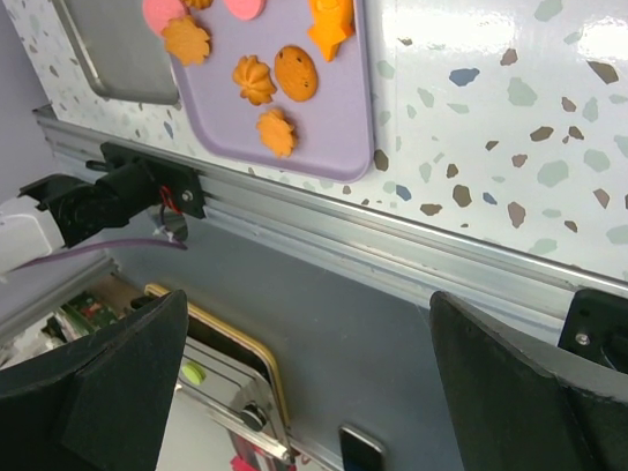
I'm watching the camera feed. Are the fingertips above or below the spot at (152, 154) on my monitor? below
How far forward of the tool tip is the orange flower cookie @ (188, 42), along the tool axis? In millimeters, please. 313mm
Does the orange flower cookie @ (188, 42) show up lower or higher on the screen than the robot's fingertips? higher
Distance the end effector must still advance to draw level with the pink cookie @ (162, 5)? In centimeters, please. 34cm
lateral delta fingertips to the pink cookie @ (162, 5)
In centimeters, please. left: 13cm
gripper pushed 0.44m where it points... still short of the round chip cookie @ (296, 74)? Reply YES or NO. NO
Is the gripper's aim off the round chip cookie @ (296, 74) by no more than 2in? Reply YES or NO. NO
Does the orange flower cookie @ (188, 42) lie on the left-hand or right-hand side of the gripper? left
